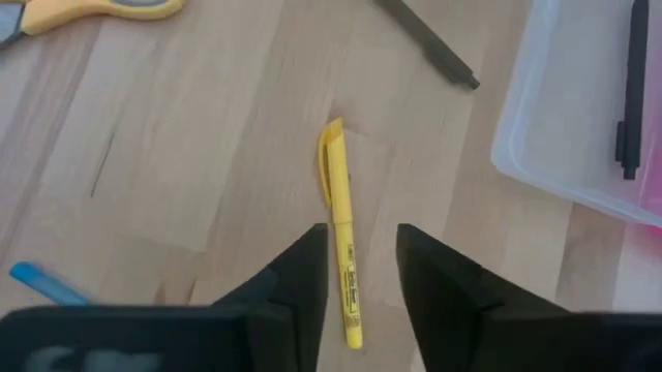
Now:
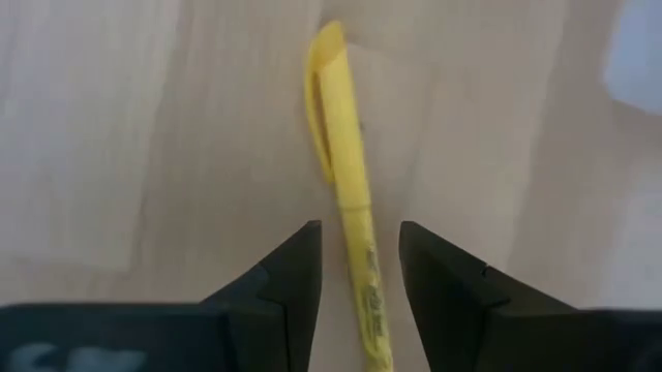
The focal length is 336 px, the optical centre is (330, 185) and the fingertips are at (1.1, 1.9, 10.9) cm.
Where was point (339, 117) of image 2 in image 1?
[337, 169]
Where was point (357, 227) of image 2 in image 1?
[343, 234]
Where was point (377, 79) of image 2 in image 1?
[360, 149]
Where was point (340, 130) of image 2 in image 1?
[337, 177]
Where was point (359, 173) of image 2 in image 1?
[346, 201]
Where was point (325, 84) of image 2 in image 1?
[330, 151]
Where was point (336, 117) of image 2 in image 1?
[335, 169]
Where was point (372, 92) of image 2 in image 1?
[357, 157]
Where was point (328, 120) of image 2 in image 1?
[330, 170]
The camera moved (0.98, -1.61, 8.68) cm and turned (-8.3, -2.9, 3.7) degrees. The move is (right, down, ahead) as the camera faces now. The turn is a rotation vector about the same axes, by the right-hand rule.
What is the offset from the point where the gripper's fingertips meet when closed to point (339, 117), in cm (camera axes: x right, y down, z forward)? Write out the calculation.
Same point in image 1: (337, 169)
Lens distortion: small
Corrected for the turn = (337, 169) rotated by (8.3, 2.9, -3.7) degrees = (352, 118)
Parallax in x = 352 - 339 = 13 px
Pixels from centre = 352 - 330 = 22 px
Depth = (focal length * move right - pixels from centre * move ahead) / parallax = (336 * 0.98 - 22 * 8.68) / 13 = (329.28 - 190.96) / 13 = 138.32 / 13 = 10.6 cm
Right of the camera = (x - centre x) * depth / focal length = (339 - 330) * 10.6 / 336 = 0.3 cm
Down from the camera = (y - centre y) * depth / focal length = (117 - 185) * 10.6 / 336 = -2.1 cm
Offset = (right, down, depth) - fingertips = (0.3, -2.1, 10.6) - (1.1, 1.9, 10.9) = (-0.8, -4.0, -0.3) cm
Would the fingertips close on that exact spot? no
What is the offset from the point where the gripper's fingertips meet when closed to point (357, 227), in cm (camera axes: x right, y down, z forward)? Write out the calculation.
Same point in image 1: (343, 234)
Lens distortion: small
Corrected for the turn = (343, 234) rotated by (8.3, 2.9, -3.7) degrees = (361, 184)
Parallax in y = 184 - 227 = -43 px
Pixels from centre = 184 - 185 = -1 px
Depth = (focal length * move down - pixels from centre * move ahead) / parallax = (336 * (-1.61) - (-1) * 8.68) / (-43) = (-540.96 - (-8.68)) / (-43) = -532.28 / (-43) = 12.4 cm
Right of the camera = (x - centre x) * depth / focal length = (357 - 330) * 12.4 / 336 = 1.0 cm
Down from the camera = (y - centre y) * depth / focal length = (227 - 185) * 12.4 / 336 = 1.6 cm
Offset = (right, down, depth) - fingertips = (1.0, 1.6, 12.4) - (1.1, 1.9, 10.9) = (-0.1, -0.3, 1.5) cm
Would the fingertips close on that exact spot? maybe
